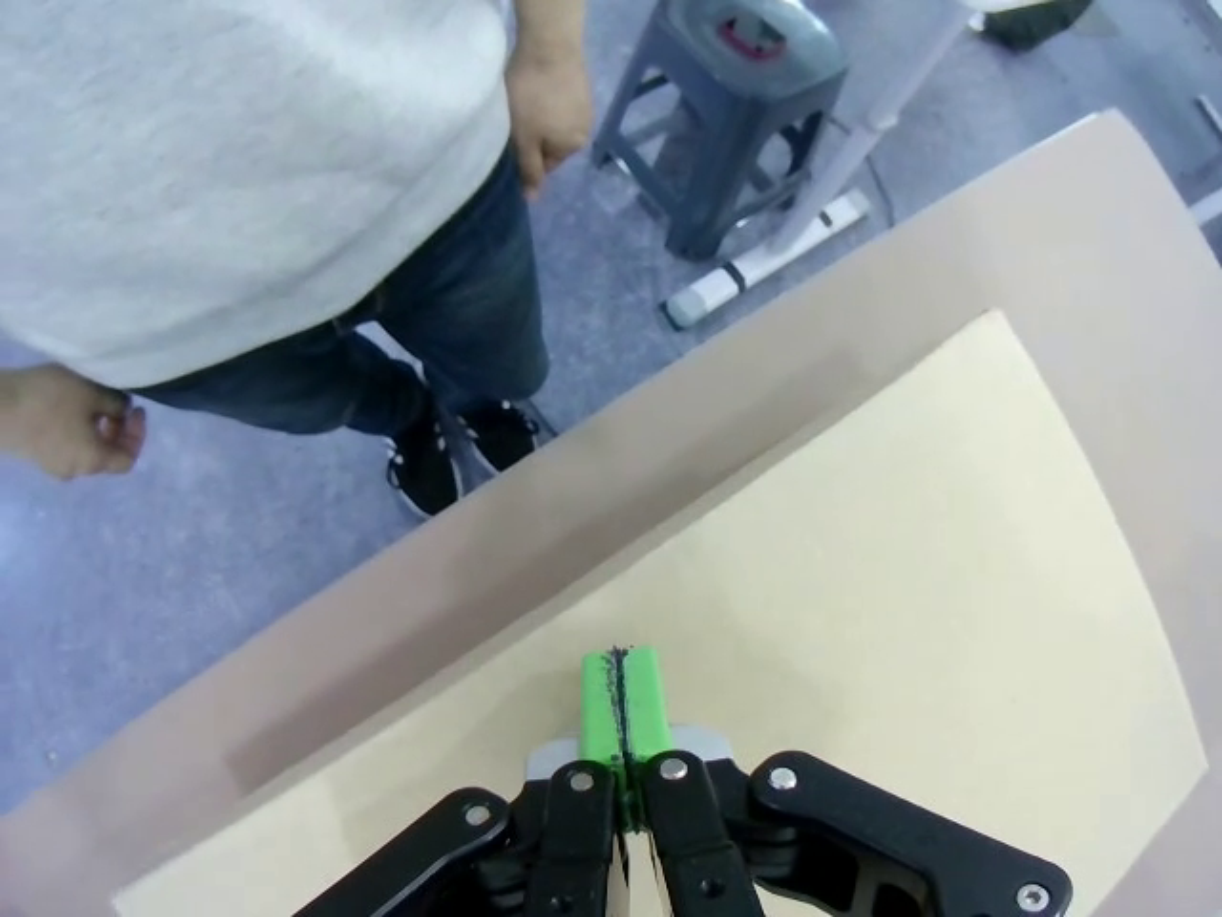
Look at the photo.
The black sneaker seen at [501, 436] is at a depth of 1089 millimetres.
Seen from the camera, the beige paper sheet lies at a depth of 178 millimetres.
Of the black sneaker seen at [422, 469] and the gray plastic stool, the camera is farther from the black sneaker.
